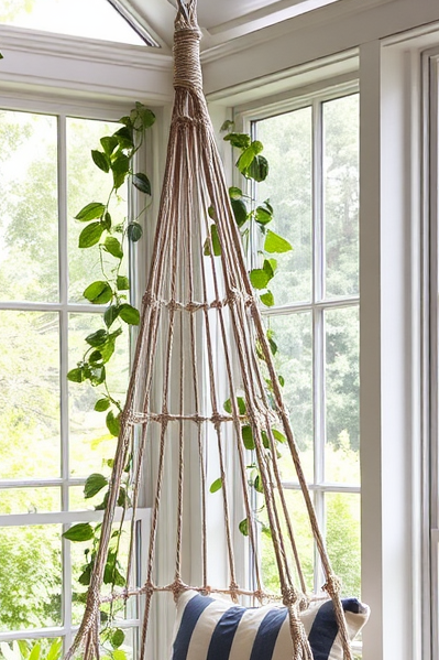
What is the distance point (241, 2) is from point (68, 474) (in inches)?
54.2

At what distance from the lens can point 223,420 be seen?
10.5 feet

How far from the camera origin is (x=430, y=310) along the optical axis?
3.18 meters

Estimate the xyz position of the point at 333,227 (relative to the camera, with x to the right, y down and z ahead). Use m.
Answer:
(0.30, -0.26, 3.51)

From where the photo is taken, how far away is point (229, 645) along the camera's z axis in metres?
3.01

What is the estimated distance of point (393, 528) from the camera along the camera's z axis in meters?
3.08

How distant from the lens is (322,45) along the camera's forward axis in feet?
11.1

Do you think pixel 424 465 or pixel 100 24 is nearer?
pixel 424 465

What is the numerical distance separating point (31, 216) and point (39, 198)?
59mm

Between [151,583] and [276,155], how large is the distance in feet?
4.13

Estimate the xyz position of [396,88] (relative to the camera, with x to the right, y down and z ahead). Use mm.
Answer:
(416, -560, 3224)

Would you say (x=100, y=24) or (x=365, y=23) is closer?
(x=365, y=23)

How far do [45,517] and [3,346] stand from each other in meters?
0.48

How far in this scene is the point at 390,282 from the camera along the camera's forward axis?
3145 millimetres

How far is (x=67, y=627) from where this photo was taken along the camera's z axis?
3.57m

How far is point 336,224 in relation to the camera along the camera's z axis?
11.5 ft

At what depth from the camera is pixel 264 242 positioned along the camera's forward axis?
3.58 metres

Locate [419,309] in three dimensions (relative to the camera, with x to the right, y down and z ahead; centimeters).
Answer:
(48, -5, 318)

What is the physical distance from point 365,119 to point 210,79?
0.76 metres

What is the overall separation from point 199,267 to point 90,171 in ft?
1.34
